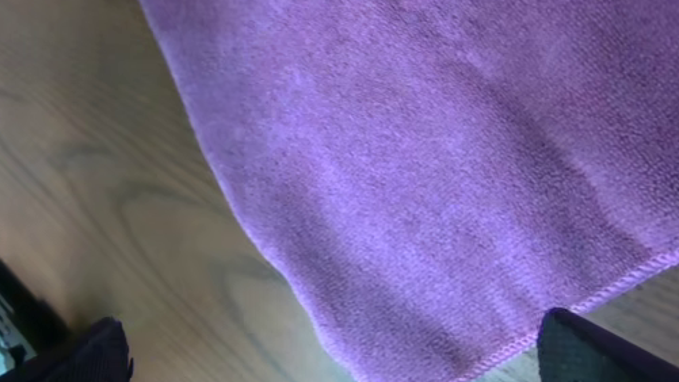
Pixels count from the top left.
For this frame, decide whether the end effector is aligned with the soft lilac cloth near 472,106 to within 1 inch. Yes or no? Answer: No.
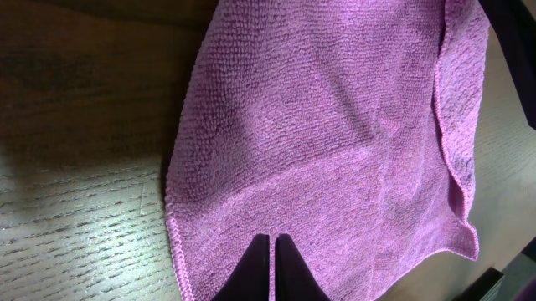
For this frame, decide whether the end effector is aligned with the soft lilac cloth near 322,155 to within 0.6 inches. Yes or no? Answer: No.
